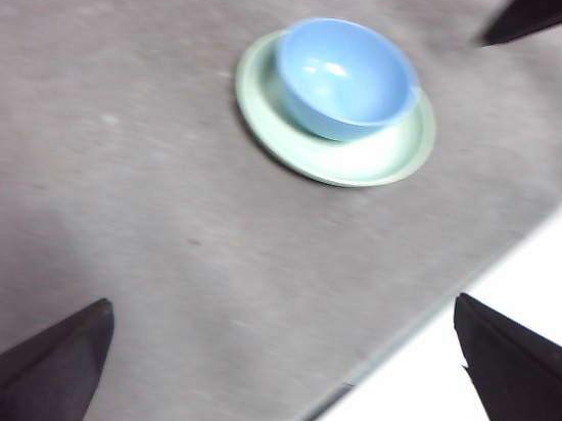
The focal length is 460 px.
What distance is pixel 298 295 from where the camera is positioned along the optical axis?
0.368 m

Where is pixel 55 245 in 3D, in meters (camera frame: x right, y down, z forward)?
(-0.161, 0.025, 0.336)

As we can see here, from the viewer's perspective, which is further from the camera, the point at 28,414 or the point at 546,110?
the point at 546,110

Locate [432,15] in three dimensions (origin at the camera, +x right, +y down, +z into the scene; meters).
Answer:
(0.204, -0.262, 0.617)

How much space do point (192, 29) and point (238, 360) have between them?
337mm

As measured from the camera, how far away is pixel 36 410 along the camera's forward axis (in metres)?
0.092

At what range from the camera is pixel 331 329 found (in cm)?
36.2

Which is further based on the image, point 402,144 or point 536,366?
point 402,144

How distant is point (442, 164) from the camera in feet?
1.593

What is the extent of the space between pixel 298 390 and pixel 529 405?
262 millimetres

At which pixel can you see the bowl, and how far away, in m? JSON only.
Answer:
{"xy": [344, 75], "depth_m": 0.481}

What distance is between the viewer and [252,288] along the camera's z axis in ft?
1.182

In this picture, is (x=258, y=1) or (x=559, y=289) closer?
(x=559, y=289)

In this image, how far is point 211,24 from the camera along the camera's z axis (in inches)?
19.40

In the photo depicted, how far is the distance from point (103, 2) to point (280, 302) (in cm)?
34.9

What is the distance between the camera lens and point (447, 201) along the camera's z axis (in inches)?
18.12

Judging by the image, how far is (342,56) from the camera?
477 mm

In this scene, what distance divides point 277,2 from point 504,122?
0.995 feet
